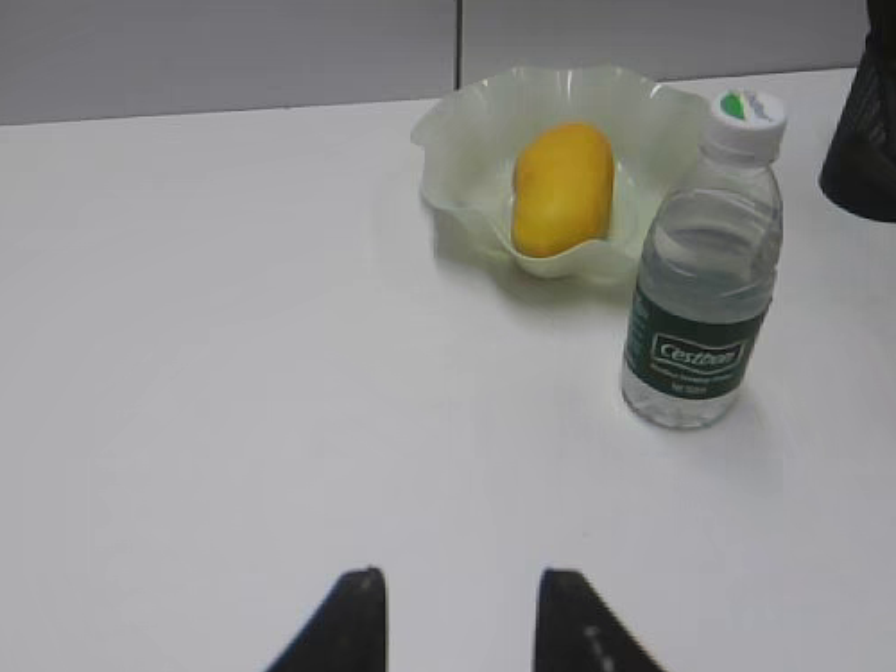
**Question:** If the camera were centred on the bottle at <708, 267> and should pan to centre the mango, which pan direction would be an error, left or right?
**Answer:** right

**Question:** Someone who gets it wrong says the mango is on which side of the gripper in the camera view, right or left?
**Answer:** left

